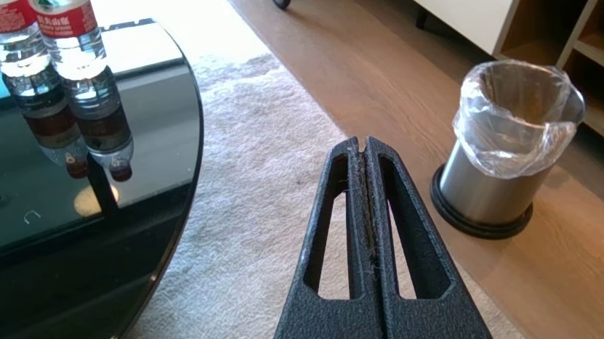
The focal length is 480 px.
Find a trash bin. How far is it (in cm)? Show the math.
Pixel: (522, 104)
Edges: (480, 236), (534, 64)
Size in pixels = √((534 − 480)² + (236 − 64)²) = 180 px
Physical size ≈ 36.6 cm
Depth = focal length × physical size ÷ size in pixels = 480 × 36.6 ÷ 180 = 97.6 cm
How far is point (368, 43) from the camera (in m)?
1.523
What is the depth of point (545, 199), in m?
1.109
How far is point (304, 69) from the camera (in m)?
1.401
